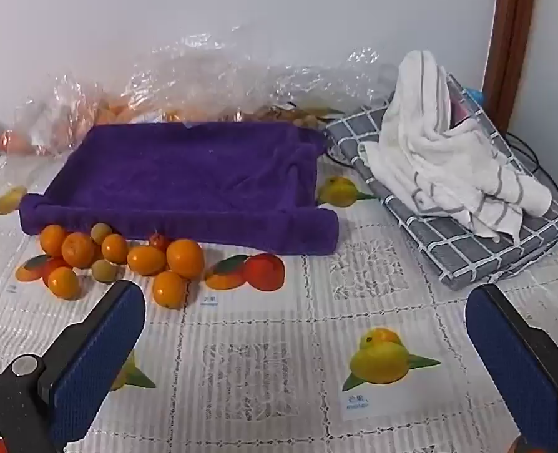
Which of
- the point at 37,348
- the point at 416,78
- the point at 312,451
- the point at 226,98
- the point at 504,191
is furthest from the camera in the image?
the point at 226,98

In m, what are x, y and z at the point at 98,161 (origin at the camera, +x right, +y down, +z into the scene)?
(-0.277, -0.091, 0.538)

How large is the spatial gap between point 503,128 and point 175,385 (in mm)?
718

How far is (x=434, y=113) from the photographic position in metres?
0.418

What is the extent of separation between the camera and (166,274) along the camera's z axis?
14.42 inches

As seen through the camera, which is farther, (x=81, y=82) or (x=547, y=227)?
(x=81, y=82)

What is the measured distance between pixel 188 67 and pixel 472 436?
0.630 m

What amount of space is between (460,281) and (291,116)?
36.6 cm

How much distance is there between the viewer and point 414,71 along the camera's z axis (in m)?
0.449

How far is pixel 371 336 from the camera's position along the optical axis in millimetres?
337

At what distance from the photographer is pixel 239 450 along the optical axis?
264 millimetres

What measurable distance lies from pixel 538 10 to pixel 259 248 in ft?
1.996

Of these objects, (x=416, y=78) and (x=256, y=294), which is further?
(x=416, y=78)

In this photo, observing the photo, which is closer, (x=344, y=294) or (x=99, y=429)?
(x=99, y=429)

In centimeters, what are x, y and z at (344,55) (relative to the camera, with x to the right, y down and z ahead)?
(11.2, -29.6, 61.6)

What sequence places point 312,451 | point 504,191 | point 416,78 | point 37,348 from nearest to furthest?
point 312,451 < point 37,348 < point 504,191 < point 416,78

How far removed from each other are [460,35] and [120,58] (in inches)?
24.72

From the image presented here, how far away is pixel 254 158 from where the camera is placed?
541mm

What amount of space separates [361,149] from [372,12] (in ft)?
0.890

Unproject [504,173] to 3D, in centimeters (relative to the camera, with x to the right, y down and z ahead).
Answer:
(26.9, -5.6, 40.1)

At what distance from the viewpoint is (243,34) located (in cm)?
52.2

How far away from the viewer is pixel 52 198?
1.465 feet

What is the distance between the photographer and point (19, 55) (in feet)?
1.899
